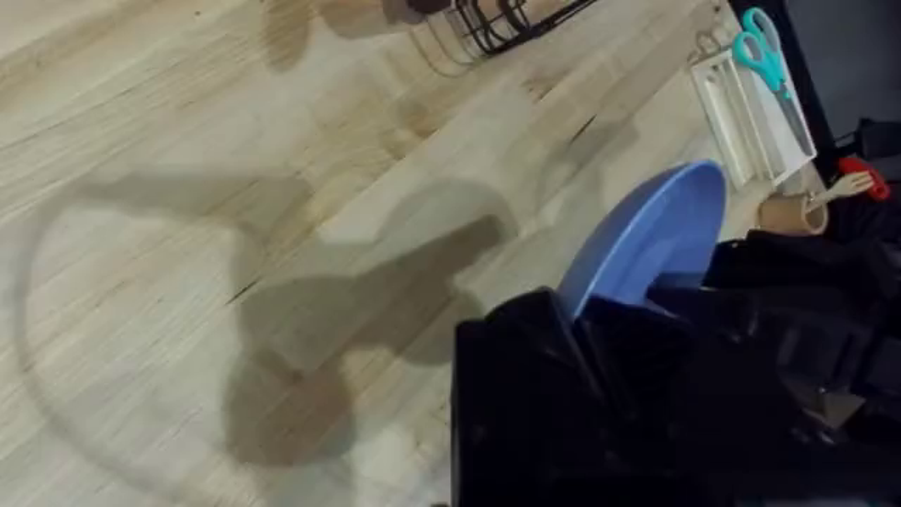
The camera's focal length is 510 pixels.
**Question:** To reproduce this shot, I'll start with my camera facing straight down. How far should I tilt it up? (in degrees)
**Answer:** 27

